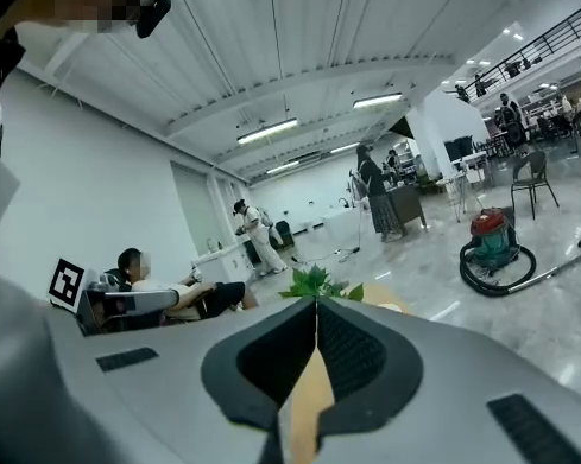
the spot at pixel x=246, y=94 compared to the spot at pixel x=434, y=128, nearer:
spot at pixel x=246, y=94
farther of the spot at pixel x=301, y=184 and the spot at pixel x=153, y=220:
spot at pixel x=301, y=184
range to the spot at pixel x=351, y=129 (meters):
4.22
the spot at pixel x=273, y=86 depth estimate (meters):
2.09
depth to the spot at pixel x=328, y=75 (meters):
2.02
